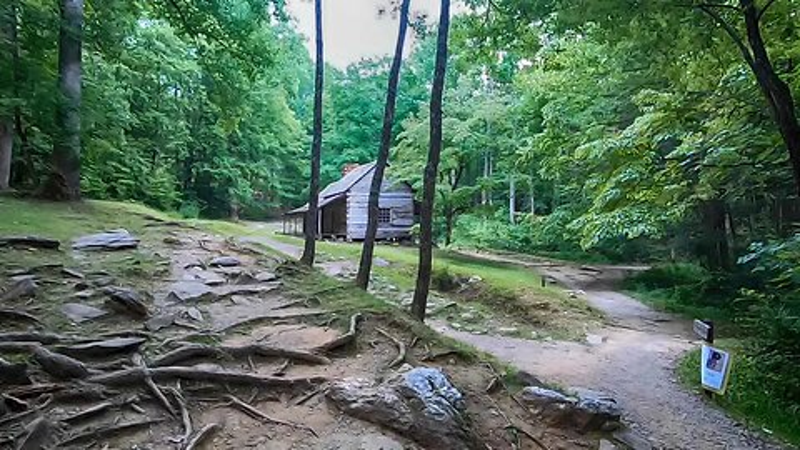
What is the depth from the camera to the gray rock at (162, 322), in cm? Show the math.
Edge pixels: (145, 327), (176, 316)
Real size parallel to the image plane ≈ 34.3 cm
Size in pixels = sqrt((176 - 145)^2 + (327 - 316)^2) = 33 px
Focal length ≈ 540 px
Distance = focal length * real size / size in pixels = 540 * 34.3 / 33 = 561.3 cm
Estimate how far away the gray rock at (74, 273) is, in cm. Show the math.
Edge pixels: (61, 268), (85, 278)
Real size parallel to the image plane ≈ 30.4 cm
Size in pixels = sqrt((85 - 61)^2 + (278 - 268)^2) = 26 px
Distance = focal length * real size / size in pixels = 540 * 30.4 / 26 = 631.4 cm
